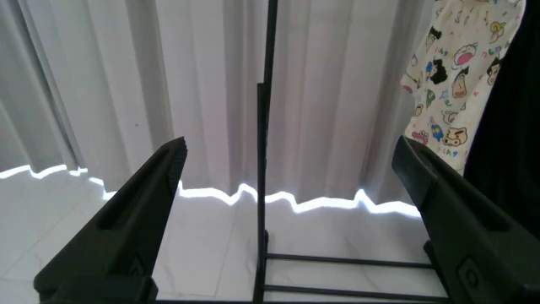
Depth to point 386,57, please. (in centimetres)
Roughly 104.8 centimetres
What is the distance between the camera and point 32,219? (in centimetres)
Roughly 118.8 centimetres
Looking at this photo, what's the depth of point 172,159? (in centimetres)
Roughly 18.7 centimetres
Tell me the distance from the viewpoint to point 295,106. (in centimetres)
Roughly 118.0 centimetres
